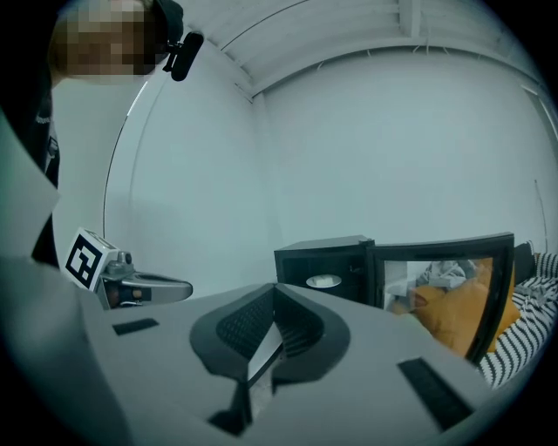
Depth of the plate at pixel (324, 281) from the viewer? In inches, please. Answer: 20.0 inches.
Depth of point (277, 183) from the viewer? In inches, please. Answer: 43.6 inches.
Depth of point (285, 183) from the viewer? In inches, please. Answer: 42.3 inches.
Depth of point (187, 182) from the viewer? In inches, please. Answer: 23.4 inches.
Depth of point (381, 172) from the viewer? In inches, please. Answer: 28.2 inches.
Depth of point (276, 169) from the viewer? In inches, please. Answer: 43.9 inches.
